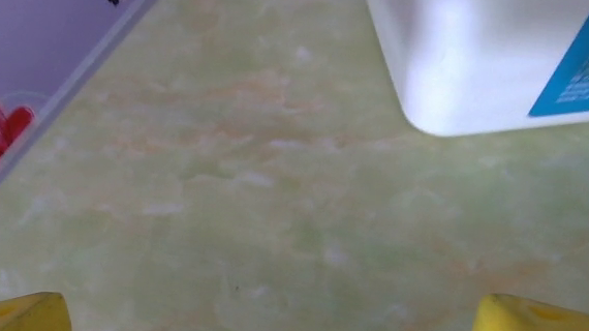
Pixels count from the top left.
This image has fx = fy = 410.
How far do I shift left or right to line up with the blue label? From here, 12.1 cm right.
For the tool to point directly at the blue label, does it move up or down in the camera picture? The answer is up.
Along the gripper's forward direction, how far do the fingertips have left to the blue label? 9.1 cm.
